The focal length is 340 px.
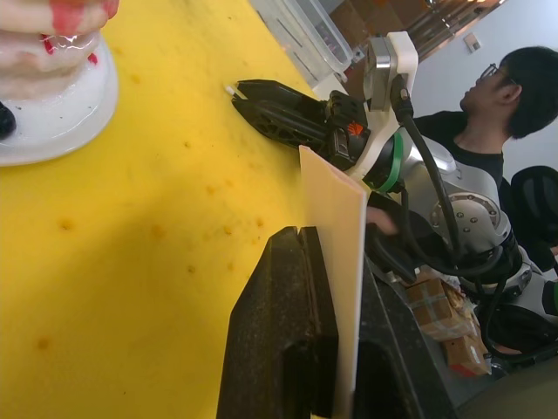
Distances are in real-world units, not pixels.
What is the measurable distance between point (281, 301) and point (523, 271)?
309 millimetres

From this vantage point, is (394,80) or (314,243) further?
(394,80)

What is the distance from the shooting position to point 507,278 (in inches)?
11.29

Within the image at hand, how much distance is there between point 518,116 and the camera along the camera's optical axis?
859 mm

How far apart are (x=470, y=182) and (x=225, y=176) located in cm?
17.8

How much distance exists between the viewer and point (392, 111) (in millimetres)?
225

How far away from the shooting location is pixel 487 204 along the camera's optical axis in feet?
0.785

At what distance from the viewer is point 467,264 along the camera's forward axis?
264 mm

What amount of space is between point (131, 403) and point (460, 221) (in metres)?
0.230

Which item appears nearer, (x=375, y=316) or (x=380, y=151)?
(x=375, y=316)

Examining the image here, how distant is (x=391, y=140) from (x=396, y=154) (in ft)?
0.033

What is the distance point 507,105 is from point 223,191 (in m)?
0.949

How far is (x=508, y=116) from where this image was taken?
34.22 inches

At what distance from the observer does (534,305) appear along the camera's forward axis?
28.1cm

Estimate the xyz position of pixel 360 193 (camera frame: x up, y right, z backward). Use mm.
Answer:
(3, 13, -55)

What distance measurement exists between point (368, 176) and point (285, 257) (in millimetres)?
202

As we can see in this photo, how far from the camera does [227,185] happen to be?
187 mm

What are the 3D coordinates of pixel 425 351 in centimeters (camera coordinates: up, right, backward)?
(-2.5, 2.6, -6.0)

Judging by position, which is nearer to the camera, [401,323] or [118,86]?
[401,323]

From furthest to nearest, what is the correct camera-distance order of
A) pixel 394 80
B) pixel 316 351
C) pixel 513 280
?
1. pixel 513 280
2. pixel 394 80
3. pixel 316 351

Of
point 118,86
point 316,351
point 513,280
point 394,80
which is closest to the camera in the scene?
point 316,351

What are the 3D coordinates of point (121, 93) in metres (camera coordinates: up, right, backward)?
(0.054, -0.074, -0.158)

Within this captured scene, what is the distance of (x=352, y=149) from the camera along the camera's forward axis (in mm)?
241
